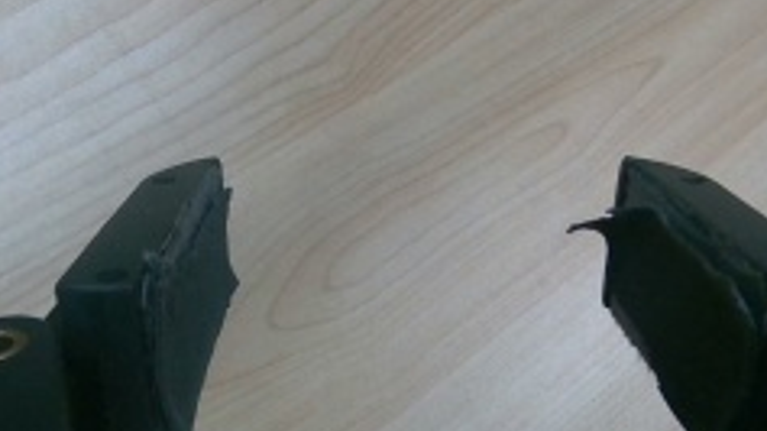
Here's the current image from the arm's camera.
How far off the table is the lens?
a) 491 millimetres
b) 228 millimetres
b) 228 millimetres
